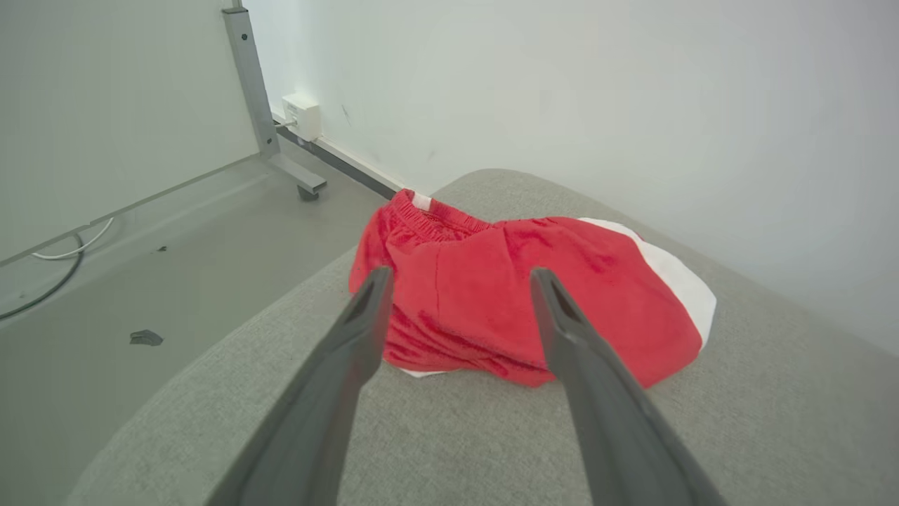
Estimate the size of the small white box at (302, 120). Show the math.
Actual size ≈ 11.8 cm
Edge pixels: (298, 93), (306, 141)
Size in pixels = √((306 - 298)² + (141 - 93)²) = 49 px
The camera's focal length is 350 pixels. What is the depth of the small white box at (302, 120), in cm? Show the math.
Distance = focal length × actual size / size in pixels = 350 × 11.8 / 49 = 84.3 cm
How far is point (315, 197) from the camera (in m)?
0.855
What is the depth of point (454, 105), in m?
0.629
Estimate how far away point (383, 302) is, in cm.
9.5
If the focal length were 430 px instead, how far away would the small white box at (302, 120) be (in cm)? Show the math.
Distance = focal length × actual size / size in pixels = 430 × 11.8 / 49 = 103.6 cm
